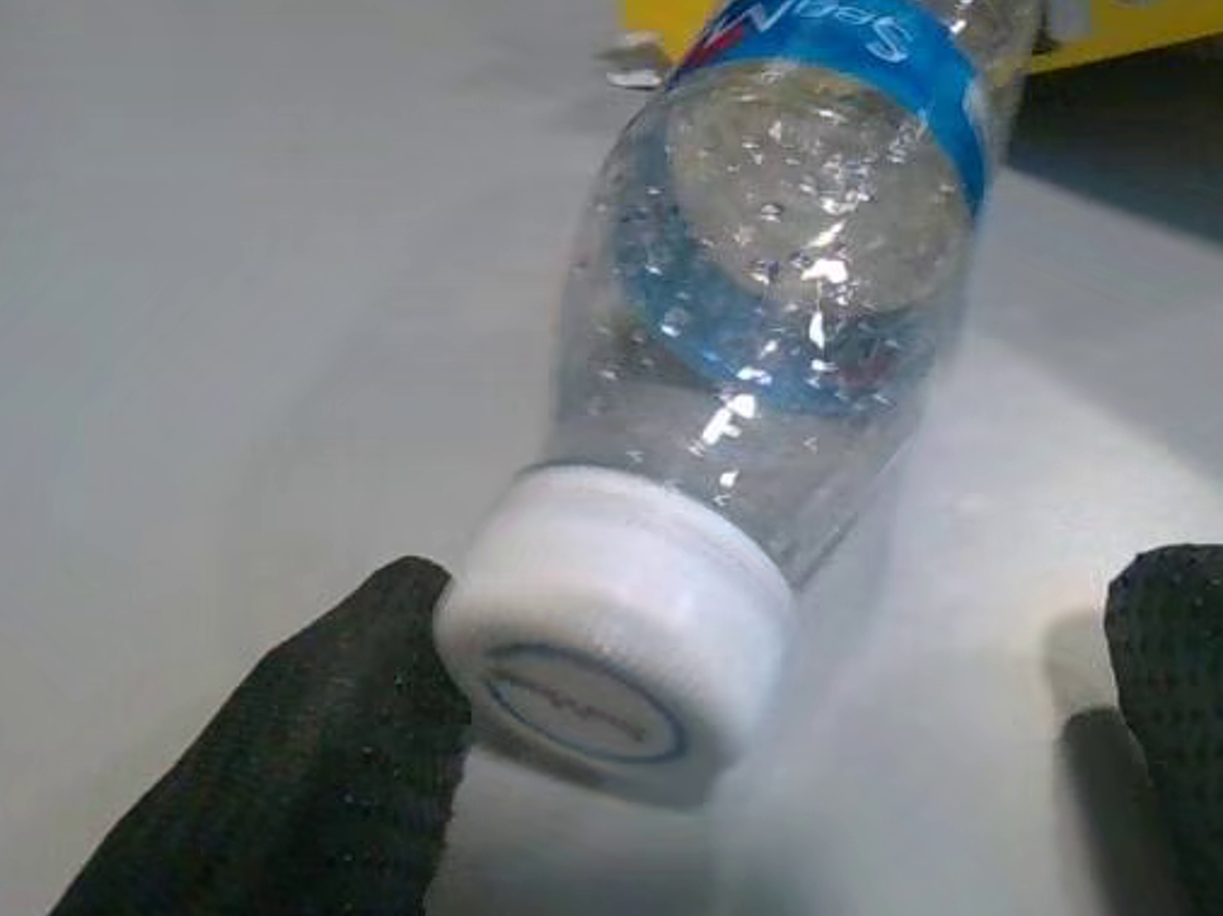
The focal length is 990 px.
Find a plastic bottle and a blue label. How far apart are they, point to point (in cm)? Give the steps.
Plastic bottle: pixel (779, 315), depth ≈ 9.7 cm
Blue label: pixel (837, 49), depth ≈ 11.1 cm
Gap across the image ≈ 3.4 cm
Depth gap = 11.1 - 9.7 = 1.4 cm
Straight-line distance = √(gap across the image² + depth gap²) = √(3.4² + 1.4²) = 3.7 cm
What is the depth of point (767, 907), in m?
0.096
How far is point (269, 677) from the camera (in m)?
0.075
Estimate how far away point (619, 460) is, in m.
0.087
